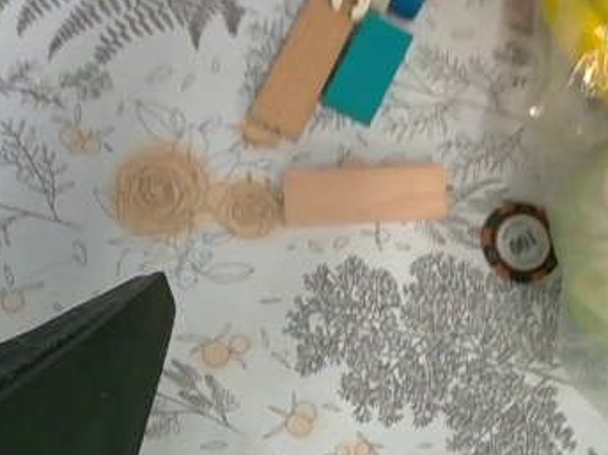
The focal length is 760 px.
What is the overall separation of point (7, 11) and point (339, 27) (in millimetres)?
155

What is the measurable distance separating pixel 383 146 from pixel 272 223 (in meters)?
0.066

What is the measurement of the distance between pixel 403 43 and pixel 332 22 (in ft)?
0.118

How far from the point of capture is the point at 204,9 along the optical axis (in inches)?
14.83

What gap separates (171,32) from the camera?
1.225 feet

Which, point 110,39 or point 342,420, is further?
point 110,39

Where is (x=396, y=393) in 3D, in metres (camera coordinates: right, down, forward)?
(0.042, 0.075, 0.343)

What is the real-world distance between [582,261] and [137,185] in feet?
0.652

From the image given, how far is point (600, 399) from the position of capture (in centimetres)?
34.6

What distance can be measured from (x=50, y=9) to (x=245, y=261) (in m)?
0.152

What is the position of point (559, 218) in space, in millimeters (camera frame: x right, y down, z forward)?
(107, -4, 309)

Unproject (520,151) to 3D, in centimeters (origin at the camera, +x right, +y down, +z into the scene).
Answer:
(10.8, -3.8, 37.0)

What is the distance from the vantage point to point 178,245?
353 millimetres

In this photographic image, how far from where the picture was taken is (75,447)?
113 mm

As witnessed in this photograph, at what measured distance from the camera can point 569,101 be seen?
0.315 meters

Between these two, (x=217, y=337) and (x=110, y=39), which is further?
(x=110, y=39)

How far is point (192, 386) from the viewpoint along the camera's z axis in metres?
0.341

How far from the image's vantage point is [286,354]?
34.5 centimetres

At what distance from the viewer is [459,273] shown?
35.6cm

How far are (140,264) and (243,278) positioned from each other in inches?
1.79
